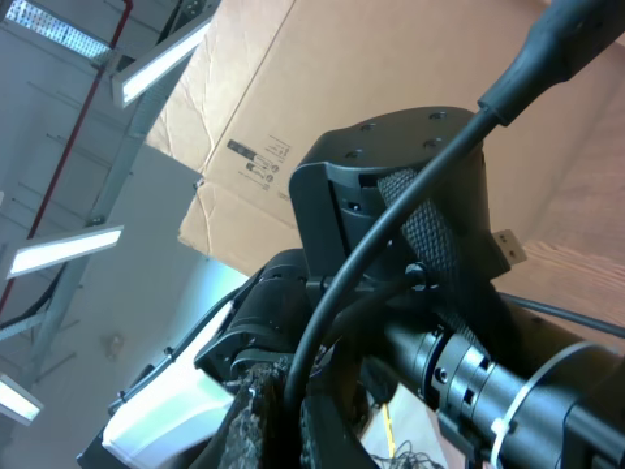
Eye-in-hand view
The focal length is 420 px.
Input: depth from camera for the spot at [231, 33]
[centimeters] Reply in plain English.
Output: The depth of the spot at [231, 33] is 94 cm.
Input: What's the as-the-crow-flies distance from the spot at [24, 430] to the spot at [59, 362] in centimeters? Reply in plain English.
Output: From the spot at [24, 430] to the spot at [59, 362] it is 89 cm.
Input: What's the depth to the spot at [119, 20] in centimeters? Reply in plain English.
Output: Seen from the camera, the spot at [119, 20] lies at a depth of 347 cm.
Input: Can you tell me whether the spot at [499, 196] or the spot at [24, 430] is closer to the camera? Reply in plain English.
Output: In this photo, of the spot at [499, 196] and the spot at [24, 430], the one closer to the camera is the spot at [499, 196].
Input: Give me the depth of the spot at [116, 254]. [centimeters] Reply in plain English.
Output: The spot at [116, 254] sits 418 cm from the camera.
